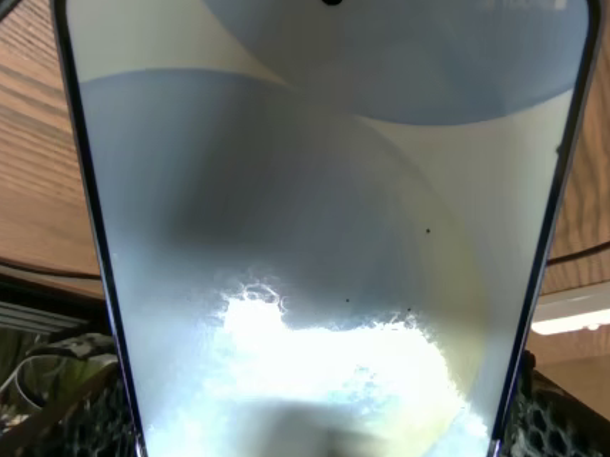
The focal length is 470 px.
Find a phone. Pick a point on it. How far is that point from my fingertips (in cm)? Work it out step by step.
Where the fingertips would meet: pixel (324, 389), depth ≈ 9.5 cm
Phone: pixel (325, 111), depth ≈ 6.5 cm
Forward = object depth − fingertip depth = 6.5 − 9.5 = -3.0 cm
Right of the fingertips ≈ 0.0 cm
Down from the fingertips ≈ -5.0 cm
Distance = √(forward² + right² + down²) = √((-3.0)² + 0.0² + (-5.0)²) = 5.8 cm
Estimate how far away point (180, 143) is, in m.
0.067
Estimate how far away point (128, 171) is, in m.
0.069
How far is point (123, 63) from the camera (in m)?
0.063
